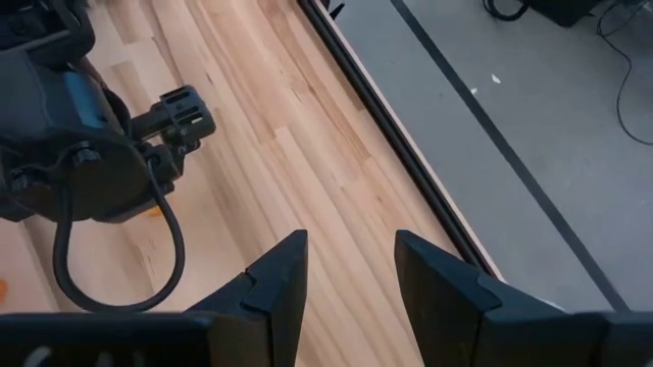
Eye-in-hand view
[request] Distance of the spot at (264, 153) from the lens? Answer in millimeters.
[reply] ~484mm
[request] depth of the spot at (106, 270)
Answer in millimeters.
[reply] ~397mm
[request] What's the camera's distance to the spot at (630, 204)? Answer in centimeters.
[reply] ~164cm
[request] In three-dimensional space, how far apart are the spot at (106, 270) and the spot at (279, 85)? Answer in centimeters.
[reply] ~35cm
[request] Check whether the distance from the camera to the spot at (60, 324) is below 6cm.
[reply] yes
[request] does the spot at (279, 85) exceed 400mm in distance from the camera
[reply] yes
